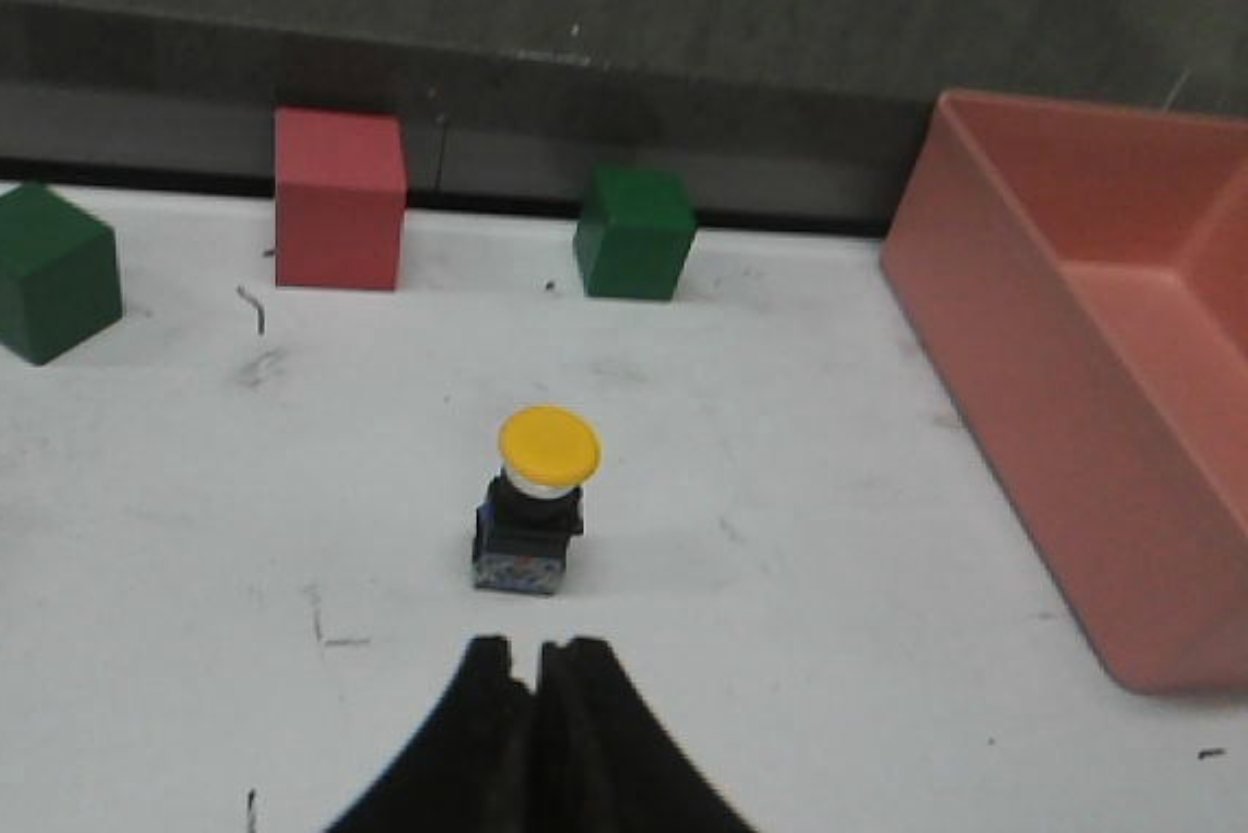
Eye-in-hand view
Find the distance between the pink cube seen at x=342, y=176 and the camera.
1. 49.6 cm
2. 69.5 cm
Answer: 1
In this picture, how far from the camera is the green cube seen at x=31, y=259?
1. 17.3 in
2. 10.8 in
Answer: 1
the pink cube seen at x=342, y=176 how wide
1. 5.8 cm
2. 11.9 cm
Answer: 1
